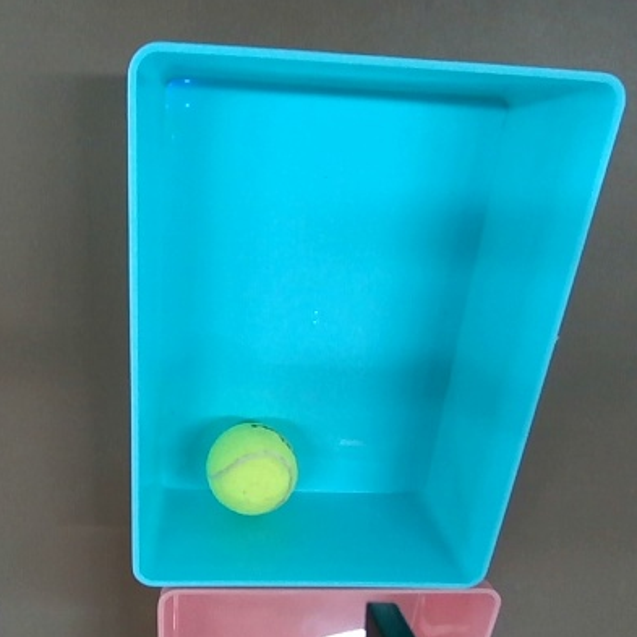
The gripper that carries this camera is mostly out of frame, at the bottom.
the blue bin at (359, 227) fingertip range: 32 cm
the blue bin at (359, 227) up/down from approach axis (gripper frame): Up: 14 cm
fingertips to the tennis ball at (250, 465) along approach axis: 26 cm
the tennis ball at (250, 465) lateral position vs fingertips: Right: 3 cm
